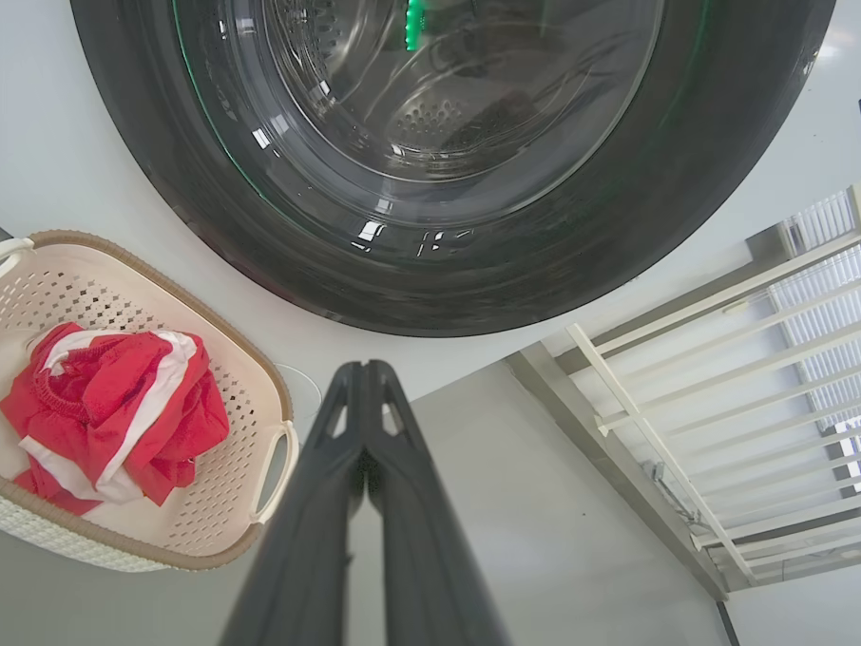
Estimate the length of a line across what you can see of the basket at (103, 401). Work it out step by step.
True size: about 24.7 cm
Opposite edges: (21, 538), (175, 284)
Apparent size = sqrt((175 - 21)^2 + (538 - 284)^2) = 297 px
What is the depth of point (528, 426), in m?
1.49
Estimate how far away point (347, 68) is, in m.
0.38
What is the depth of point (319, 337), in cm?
51.8
